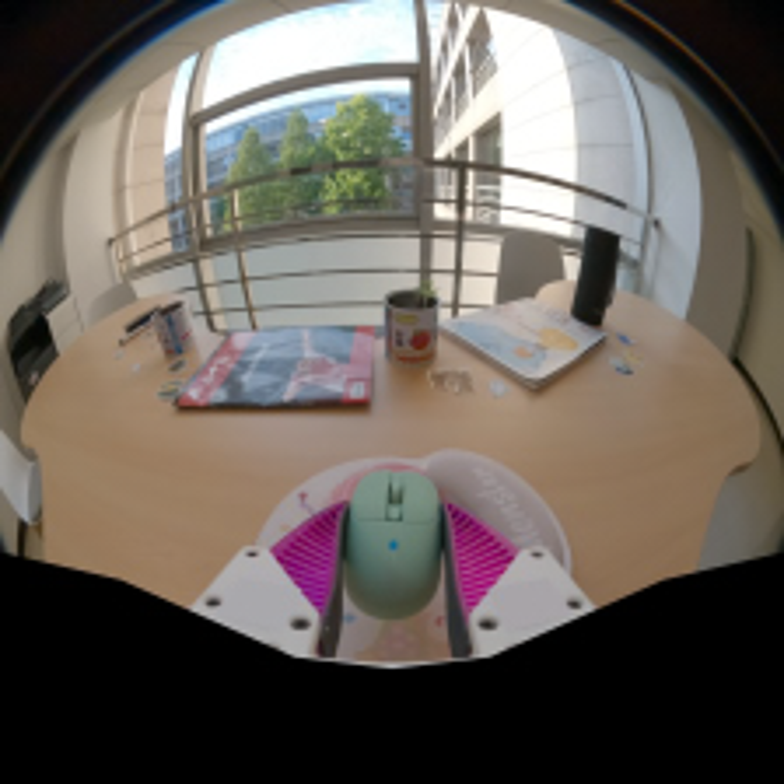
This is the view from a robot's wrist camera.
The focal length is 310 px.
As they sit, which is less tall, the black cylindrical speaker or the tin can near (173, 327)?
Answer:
tin can
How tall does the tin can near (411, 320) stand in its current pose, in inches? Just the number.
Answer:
3.2
